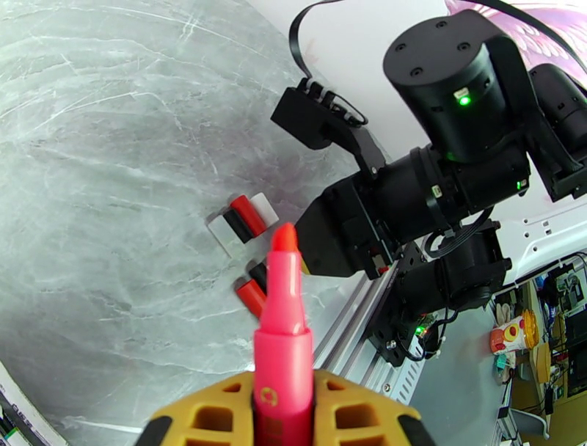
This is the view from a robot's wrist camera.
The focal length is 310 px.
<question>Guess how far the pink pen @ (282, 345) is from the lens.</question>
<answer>~2.6 inches</answer>
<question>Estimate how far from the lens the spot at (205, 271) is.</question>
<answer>~9.4 inches</answer>
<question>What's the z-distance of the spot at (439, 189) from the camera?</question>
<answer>~6.7 inches</answer>
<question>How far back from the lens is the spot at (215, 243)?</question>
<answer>~10.0 inches</answer>
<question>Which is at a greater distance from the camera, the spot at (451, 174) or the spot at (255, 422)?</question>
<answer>the spot at (451, 174)</answer>
